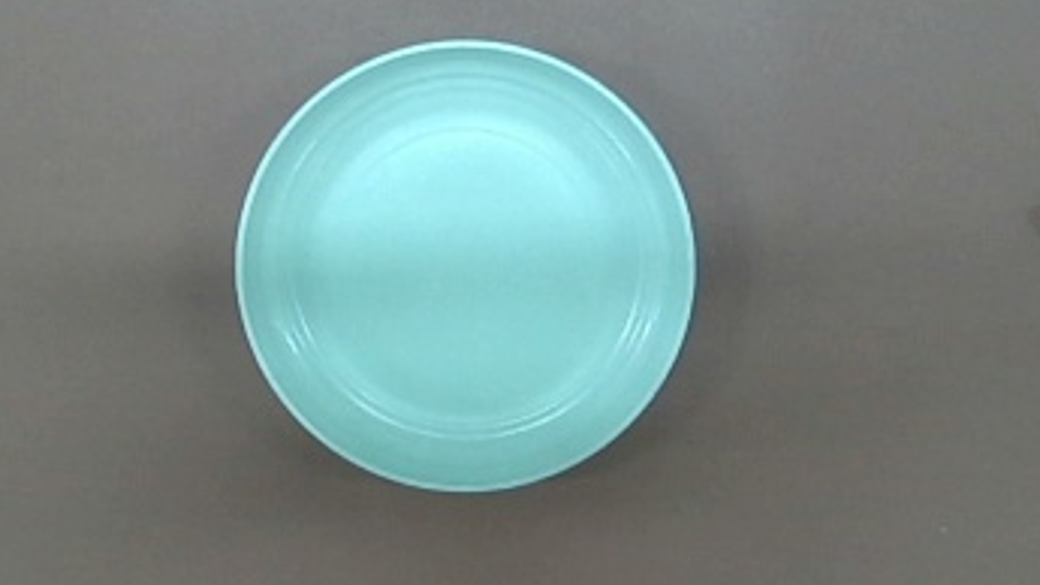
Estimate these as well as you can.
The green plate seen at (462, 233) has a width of 20 cm.
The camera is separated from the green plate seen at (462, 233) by 52 cm.
